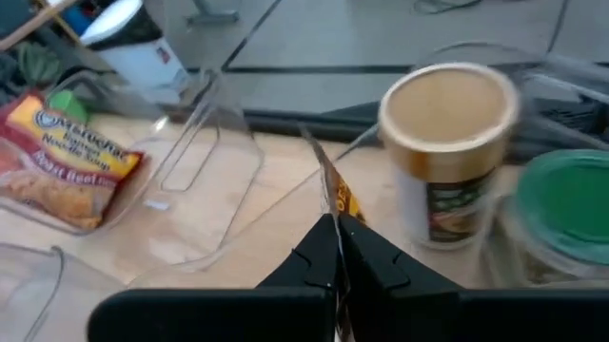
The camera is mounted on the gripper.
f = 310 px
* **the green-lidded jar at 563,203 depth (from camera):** 10.3 centimeters
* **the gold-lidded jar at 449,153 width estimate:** 6.1 centimeters
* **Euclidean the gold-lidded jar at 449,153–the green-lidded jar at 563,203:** 4.2 centimeters
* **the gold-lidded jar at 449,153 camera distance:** 13.0 centimeters
